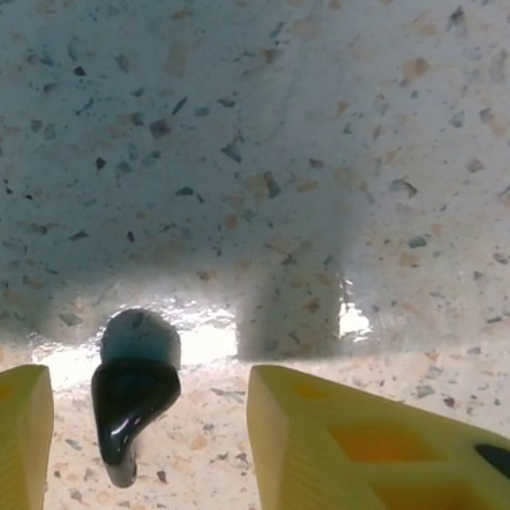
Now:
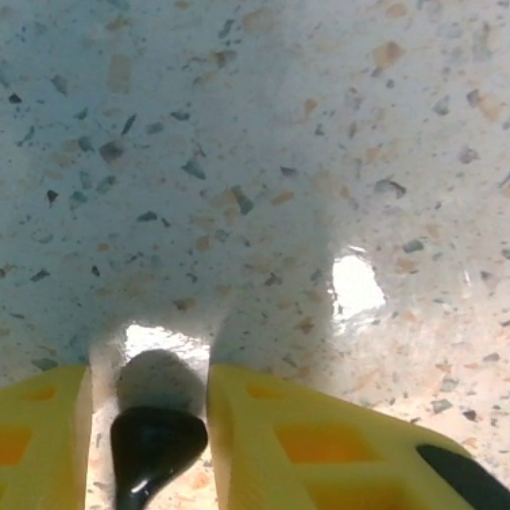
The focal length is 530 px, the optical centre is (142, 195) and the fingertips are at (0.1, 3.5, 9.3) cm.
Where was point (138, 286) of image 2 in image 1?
[167, 254]
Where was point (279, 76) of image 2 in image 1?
[318, 77]
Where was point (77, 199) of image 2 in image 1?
[123, 168]
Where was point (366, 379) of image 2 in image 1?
[361, 361]
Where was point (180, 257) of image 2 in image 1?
[209, 231]
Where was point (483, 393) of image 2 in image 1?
[463, 382]
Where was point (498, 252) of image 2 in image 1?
[491, 256]
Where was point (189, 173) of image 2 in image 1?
[227, 155]
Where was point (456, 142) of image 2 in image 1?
[466, 152]
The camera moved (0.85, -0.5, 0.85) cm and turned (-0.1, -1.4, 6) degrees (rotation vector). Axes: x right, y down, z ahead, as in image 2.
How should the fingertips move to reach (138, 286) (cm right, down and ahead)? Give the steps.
Same point in image 1: (167, 254)
Lens distortion: small
With the camera's turn undone = (167, 254) rotated by (0.1, 1.4, -6) degrees = (186, 250)
Disparity in x = 186 - 138 = 48 px
Pixels from centre = 186 - 142 = 44 px
Depth = (focal length * move right - pixels from centre * move ahead) / disparity = (530 * 0.85 - 44 * 0.85) / 48 = (450.5 - 37.4) / 48 = 413.1 / 48 = 8.6 cm
Right of the camera = (x - centre x) * depth / focal length = (138 - 142) * 8.6 / 530 = -0.1 cm
Down from the camera = (y - centre y) * depth / focal length = (286 - 195) * 8.6 / 530 = 1.5 cm
Offset = (right, down, depth) - fingertips = (-0.1, 1.5, 8.6) - (0.1, 3.5, 9.3) = (-0.2, -2.0, -0.7) cm
Between the fingers? no
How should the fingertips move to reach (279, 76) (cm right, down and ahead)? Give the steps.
Same point in image 1: (318, 77)
Lens distortion: small
With the camera's turn undone = (318, 77) rotated by (0.1, 1.4, -6) degrees = (319, 56)
Disparity in x = 319 - 279 = 40 px
Pixels from centre = 319 - 142 = 177 px
Depth = (focal length * move right - pixels from centre * move ahead) / disparity = (530 * 0.85 - 177 * 0.85) / 40 = (450.5 - 150.45) / 40 = 300.05 / 40 = 7.5 cm
Right of the camera = (x - centre x) * depth / focal length = (279 - 142) * 7.5 / 530 = 1.9 cm
Down from the camera = (y - centre y) * depth / focal length = (76 - 195) * 7.5 / 530 = -1.7 cm
Offset = (right, down, depth) - fingertips = (1.9, -1.7, 7.5) - (0.1, 3.5, 9.3) = (1.8, -5.2, -1.8) cm
Between the fingers? no
